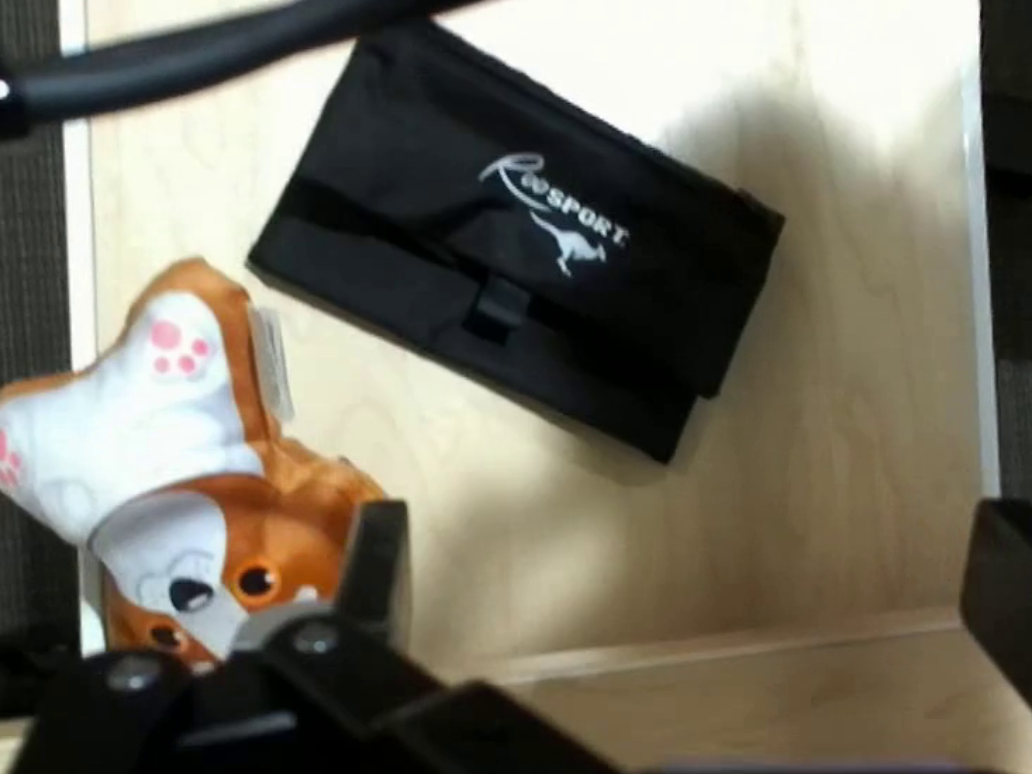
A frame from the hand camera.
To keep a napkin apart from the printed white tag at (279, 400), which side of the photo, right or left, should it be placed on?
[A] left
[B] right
[B]

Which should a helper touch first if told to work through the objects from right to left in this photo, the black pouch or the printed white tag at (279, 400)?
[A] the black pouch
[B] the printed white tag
[A]

